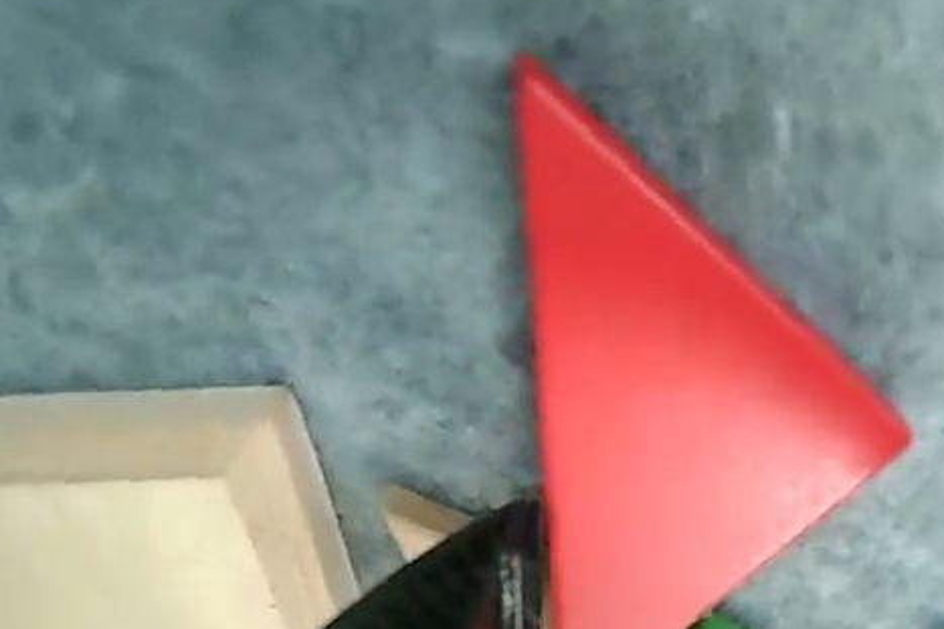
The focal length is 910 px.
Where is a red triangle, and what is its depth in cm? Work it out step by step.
Position in the image: (710, 427)
Opposite edges: (539, 389), (850, 368)
Size in the image = √((850 − 539)² + (389 − 368)²) = 312 px
True size ≈ 3.9 cm
Distance from the camera = focal length × true size ÷ size in the image = 910 × 3.9 ÷ 312 = 11.4 cm
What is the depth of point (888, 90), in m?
0.102
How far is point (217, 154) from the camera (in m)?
0.110
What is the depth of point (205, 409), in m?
0.124
